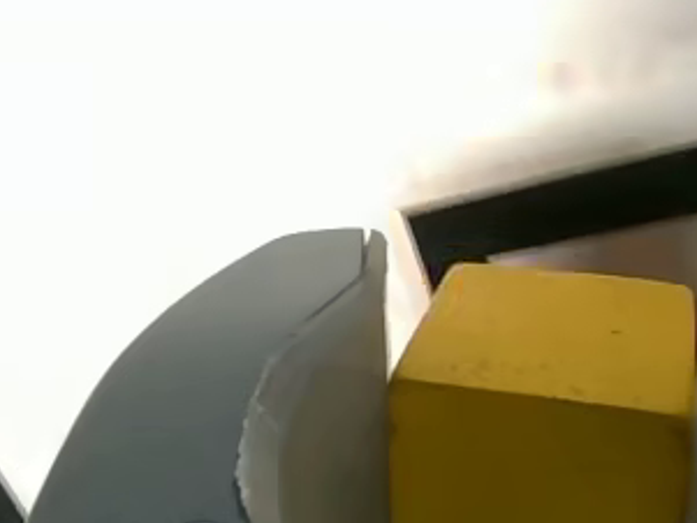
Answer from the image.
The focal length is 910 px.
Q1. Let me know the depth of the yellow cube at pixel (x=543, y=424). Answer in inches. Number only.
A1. 4.5

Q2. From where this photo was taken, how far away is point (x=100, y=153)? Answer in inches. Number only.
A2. 9.7

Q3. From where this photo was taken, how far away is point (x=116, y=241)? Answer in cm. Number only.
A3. 25.9

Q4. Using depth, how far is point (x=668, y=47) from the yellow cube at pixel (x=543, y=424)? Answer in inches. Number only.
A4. 4.7

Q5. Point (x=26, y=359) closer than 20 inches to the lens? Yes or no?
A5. Yes

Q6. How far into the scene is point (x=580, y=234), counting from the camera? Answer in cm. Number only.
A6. 22.6

